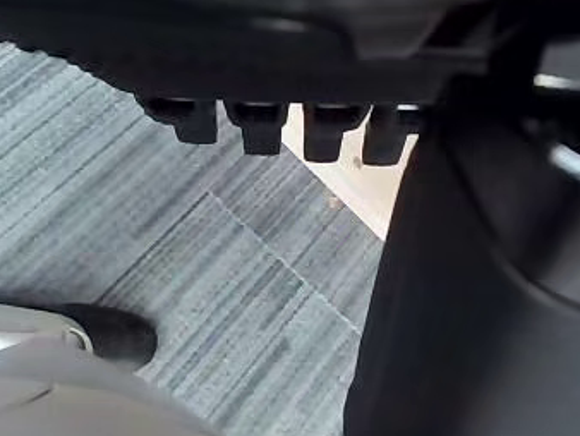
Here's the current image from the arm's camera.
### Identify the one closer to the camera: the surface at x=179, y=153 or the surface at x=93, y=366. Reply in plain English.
Looks like the surface at x=93, y=366.

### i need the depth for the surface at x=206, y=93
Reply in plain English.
The surface at x=206, y=93 sits about 0.077 m away.

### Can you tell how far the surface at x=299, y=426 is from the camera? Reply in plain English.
0.614 m from the camera.

